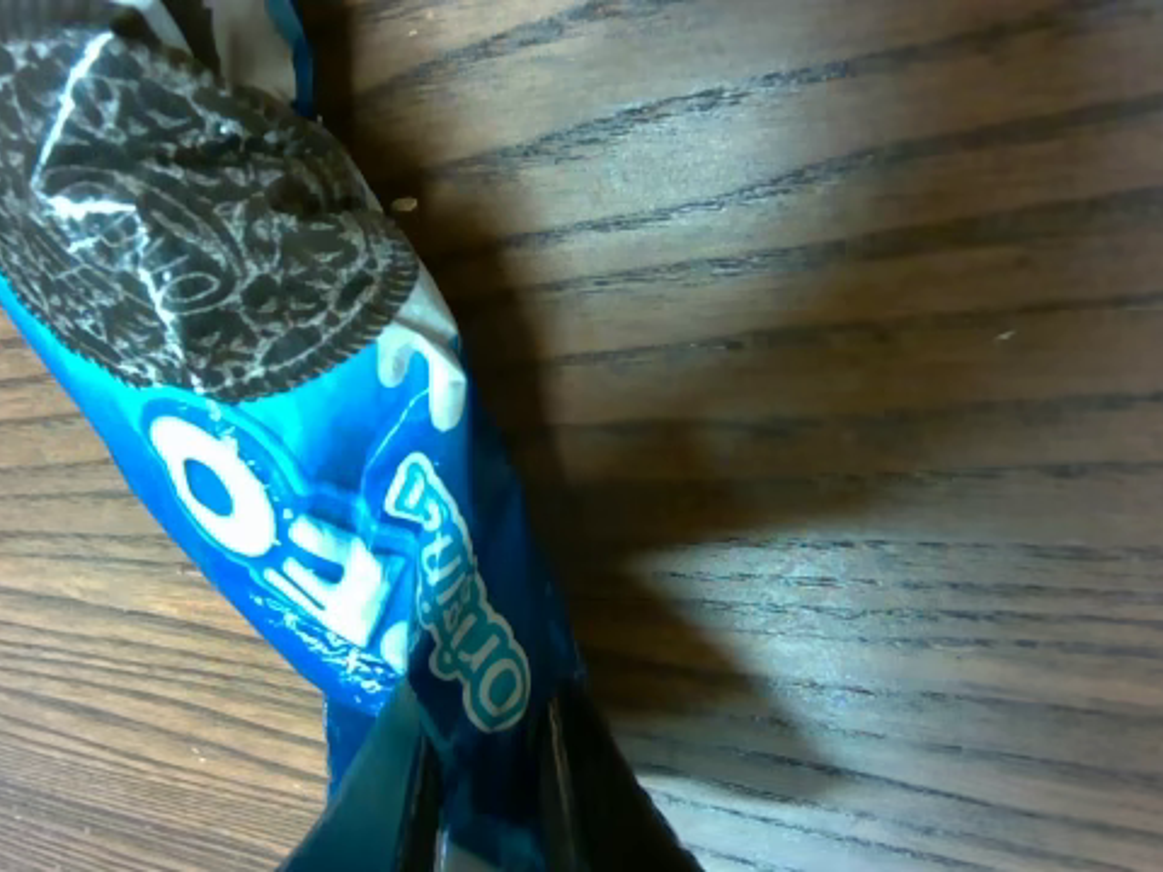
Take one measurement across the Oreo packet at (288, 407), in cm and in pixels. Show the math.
Real size ≈ 3.9 cm
Endpoints: (138, 493), (450, 317)
Size in pixels = √((450 − 138)² + (493 − 317)²) = 358 px
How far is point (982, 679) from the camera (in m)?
0.10
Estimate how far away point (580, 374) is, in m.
0.10
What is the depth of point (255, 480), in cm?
7.7
